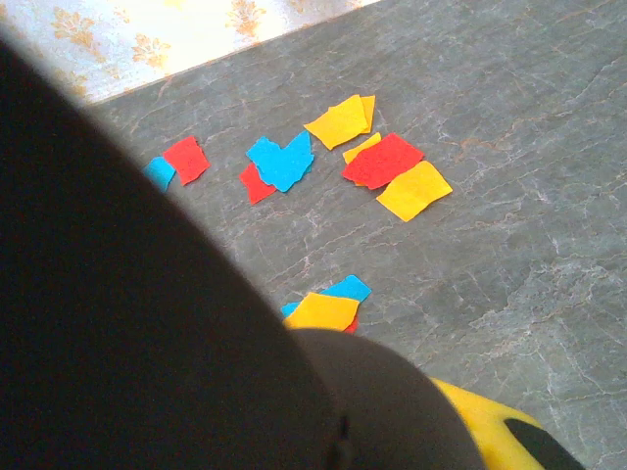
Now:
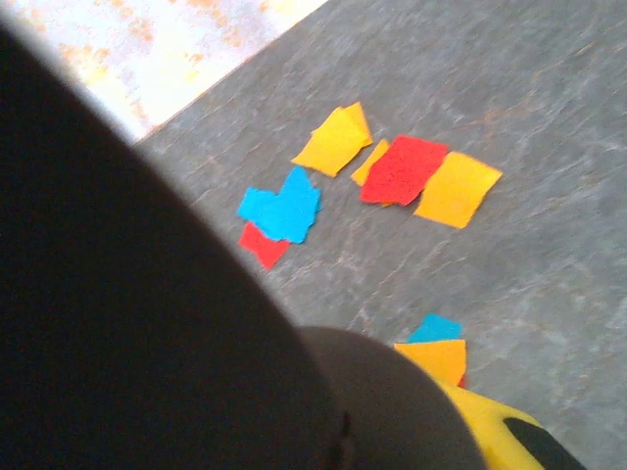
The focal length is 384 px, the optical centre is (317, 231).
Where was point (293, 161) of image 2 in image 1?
[305, 126]
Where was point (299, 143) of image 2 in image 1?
[315, 113]
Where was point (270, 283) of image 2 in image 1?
[250, 215]
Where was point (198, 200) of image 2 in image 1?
[220, 132]
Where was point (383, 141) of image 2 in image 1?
[378, 134]
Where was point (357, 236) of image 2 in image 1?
[327, 201]
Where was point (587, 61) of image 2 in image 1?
[561, 124]
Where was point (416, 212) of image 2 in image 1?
[378, 198]
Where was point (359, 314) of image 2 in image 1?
[303, 259]
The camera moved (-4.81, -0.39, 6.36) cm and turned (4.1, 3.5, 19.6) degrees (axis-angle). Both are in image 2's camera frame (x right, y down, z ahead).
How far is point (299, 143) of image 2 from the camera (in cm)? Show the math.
Match in image 1: (315, 113)
Lens distortion: small
Corrected for the turn = (315, 113) rotated by (-4.1, -3.5, -19.6) degrees = (258, 153)
Parallax in x = 258 - 299 = -41 px
Pixels from centre = 258 - 317 = -59 px
Depth = (focal length * move right - pixels from centre * move ahead) / parallax = (384 * (-4.81) - (-59) * 6.36) / (-41) = (-1847.04 - (-375.24)) / (-41) = -1471.8 / (-41) = 35.9 cm
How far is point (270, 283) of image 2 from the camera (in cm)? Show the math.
Match in image 1: (250, 215)
Lens distortion: small
Corrected for the turn = (250, 215) rotated by (-4.1, -3.5, -19.6) degrees = (229, 270)
Parallax in x = 229 - 270 = -41 px
Pixels from centre = 229 - 317 = -88 px
Depth = (focal length * move right - pixels from centre * move ahead) / parallax = (384 * (-4.81) - (-88) * 6.36) / (-41) = (-1847.04 - (-559.68)) / (-41) = -1287.36 / (-41) = 31.4 cm
